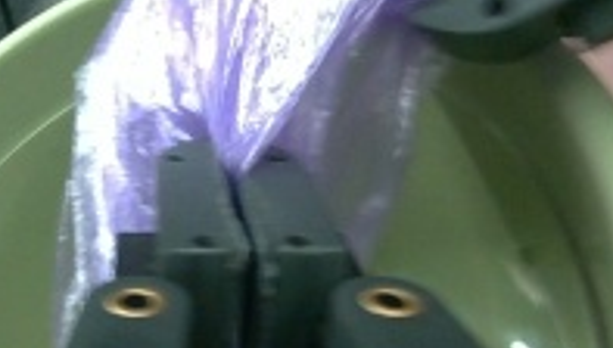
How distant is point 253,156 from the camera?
0.105m

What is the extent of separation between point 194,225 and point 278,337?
0.68 inches

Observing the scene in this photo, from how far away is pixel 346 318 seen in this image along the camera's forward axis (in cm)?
7.2

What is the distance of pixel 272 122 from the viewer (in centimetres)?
10.8

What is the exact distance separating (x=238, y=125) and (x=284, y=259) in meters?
0.037

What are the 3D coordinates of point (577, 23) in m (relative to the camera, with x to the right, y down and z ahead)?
(0.036, -0.021, 0.102)

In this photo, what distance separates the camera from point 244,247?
8.4 centimetres

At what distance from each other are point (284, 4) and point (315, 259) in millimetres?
56

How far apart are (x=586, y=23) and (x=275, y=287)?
0.186ft

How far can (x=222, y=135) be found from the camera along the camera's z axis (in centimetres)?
11.4

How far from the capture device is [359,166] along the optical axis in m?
0.148

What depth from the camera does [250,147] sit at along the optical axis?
10.7cm

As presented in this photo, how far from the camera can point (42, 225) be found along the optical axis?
0.758ft

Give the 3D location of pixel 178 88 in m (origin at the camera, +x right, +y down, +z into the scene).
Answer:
(-0.024, -0.016, 0.124)

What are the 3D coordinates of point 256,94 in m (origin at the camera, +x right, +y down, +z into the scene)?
(-0.009, -0.013, 0.114)

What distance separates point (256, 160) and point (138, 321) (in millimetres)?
44

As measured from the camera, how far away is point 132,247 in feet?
0.288
